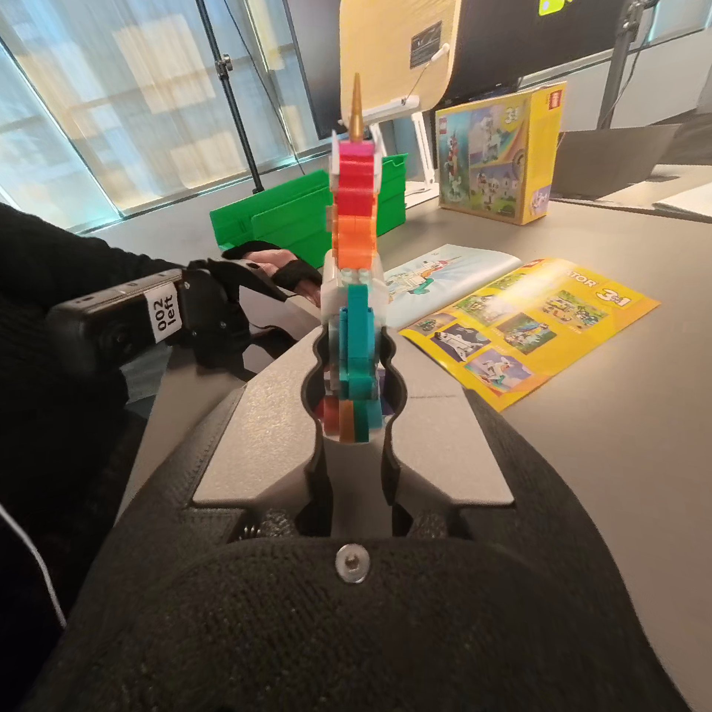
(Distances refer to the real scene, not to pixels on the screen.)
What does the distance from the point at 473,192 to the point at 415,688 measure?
0.54 m

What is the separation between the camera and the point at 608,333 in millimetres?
220

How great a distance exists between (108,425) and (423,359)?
1.076 ft

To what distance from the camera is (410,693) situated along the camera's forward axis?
38 millimetres

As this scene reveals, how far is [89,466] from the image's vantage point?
0.839ft

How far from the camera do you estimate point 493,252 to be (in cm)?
34.8

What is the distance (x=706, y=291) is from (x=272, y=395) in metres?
0.33

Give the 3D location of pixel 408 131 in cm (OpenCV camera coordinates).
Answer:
(43.5, -187.7, 249.3)

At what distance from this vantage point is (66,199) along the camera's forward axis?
2304mm

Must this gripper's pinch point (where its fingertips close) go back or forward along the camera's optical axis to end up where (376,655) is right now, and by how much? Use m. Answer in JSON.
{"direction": "back", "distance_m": 0.113}

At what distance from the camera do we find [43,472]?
223mm

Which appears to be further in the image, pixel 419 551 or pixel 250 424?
pixel 250 424

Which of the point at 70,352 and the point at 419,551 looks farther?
the point at 70,352

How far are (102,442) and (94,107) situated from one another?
10.008 ft

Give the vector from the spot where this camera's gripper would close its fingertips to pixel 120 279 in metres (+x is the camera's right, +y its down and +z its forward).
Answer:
(-0.269, -0.074, 0.188)

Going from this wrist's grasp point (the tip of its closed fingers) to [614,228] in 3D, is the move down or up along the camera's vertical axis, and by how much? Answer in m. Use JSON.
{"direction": "up", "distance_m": 0.131}

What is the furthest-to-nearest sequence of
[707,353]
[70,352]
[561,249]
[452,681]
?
[561,249] → [707,353] → [70,352] → [452,681]

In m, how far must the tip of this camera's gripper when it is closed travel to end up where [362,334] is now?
0.03

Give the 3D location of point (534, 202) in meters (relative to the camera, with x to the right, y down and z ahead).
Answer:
(0.235, -0.203, 0.394)

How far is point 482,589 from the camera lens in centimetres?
4.7

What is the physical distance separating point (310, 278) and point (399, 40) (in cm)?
57.5

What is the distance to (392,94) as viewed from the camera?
0.56 m

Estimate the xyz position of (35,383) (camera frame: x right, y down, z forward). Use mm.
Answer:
(-257, 22, 239)

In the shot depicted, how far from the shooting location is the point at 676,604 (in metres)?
0.11

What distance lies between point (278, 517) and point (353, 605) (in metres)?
0.02

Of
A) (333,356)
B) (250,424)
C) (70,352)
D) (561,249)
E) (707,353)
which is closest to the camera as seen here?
(250,424)

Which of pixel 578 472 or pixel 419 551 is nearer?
pixel 419 551
